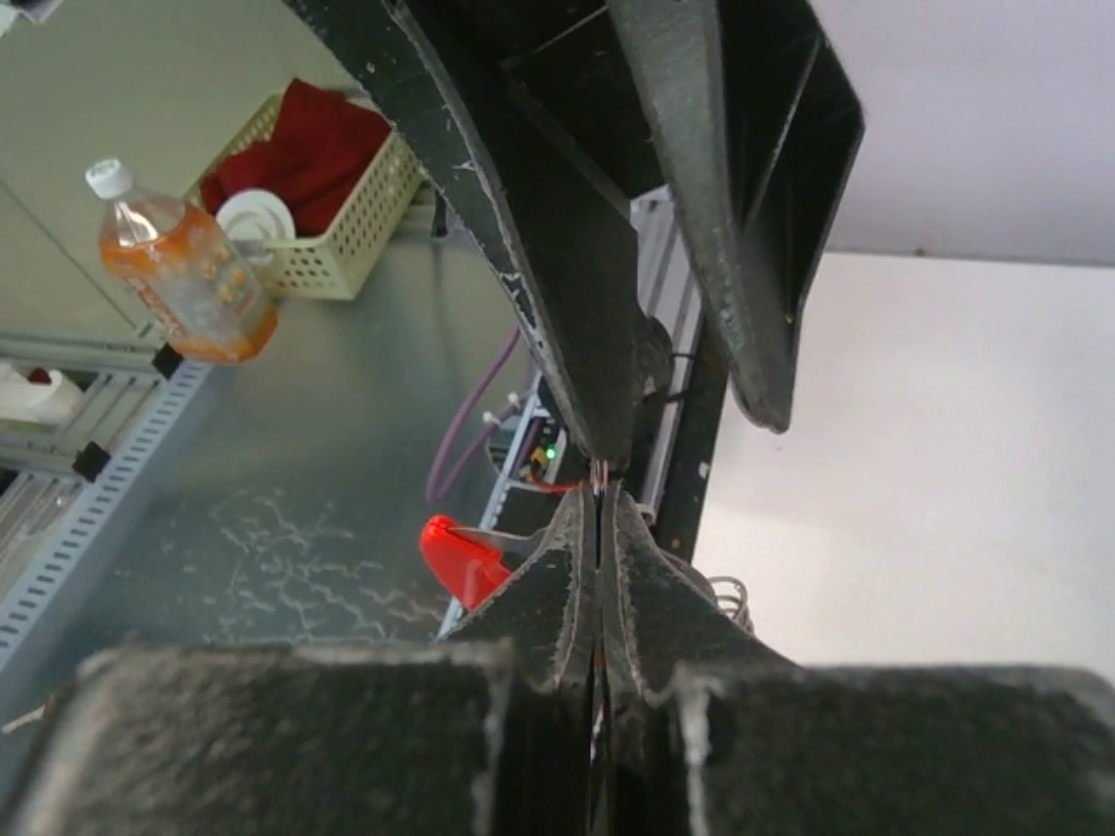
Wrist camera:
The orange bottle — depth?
I'd say 62.0 cm.
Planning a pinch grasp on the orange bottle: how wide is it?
8.8 cm wide.
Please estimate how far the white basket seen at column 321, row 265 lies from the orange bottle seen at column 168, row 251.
~13.5 cm
